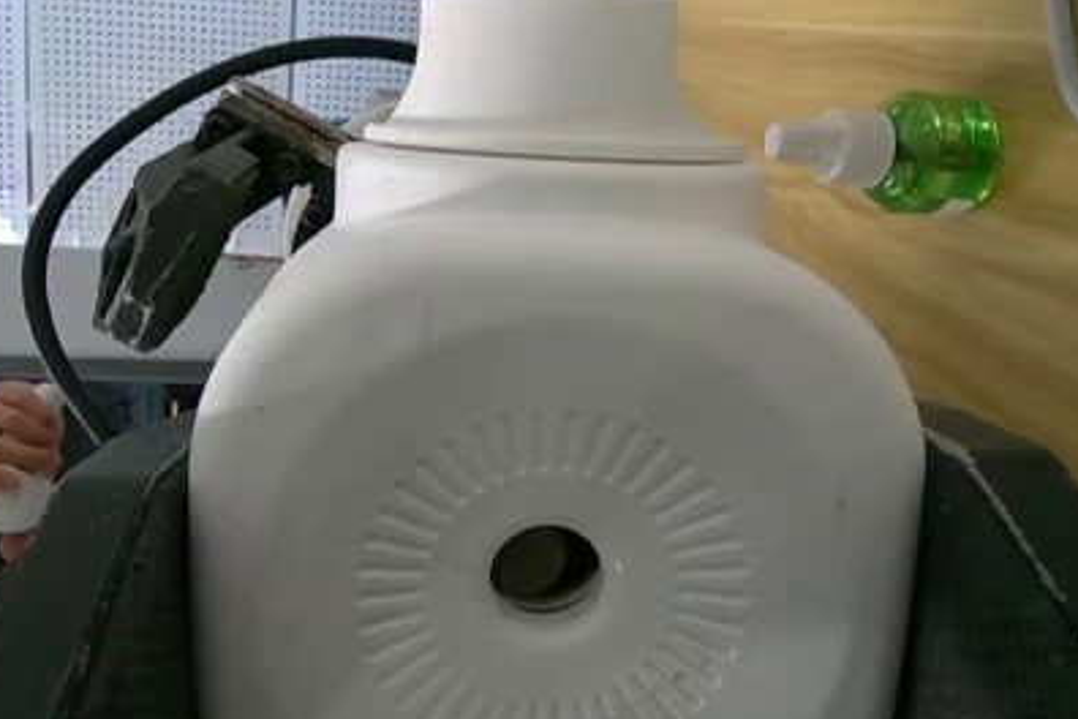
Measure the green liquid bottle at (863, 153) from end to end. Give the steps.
True size ≈ 7.9 cm
Opposite edges: (769, 153), (1000, 153)
Size in the image = 1000 - 769 = 231 px
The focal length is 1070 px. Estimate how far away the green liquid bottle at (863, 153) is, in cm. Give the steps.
Distance from the camera = focal length × true size / size in the image = 1070 × 7.9 / 231 = 36.6 cm
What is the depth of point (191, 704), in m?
0.08
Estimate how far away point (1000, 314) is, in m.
0.37
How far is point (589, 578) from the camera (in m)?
0.08
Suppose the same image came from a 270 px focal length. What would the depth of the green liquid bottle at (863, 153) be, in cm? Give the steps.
Distance from the camera = focal length × true size / size in the image = 270 × 7.9 / 231 = 9.2 cm
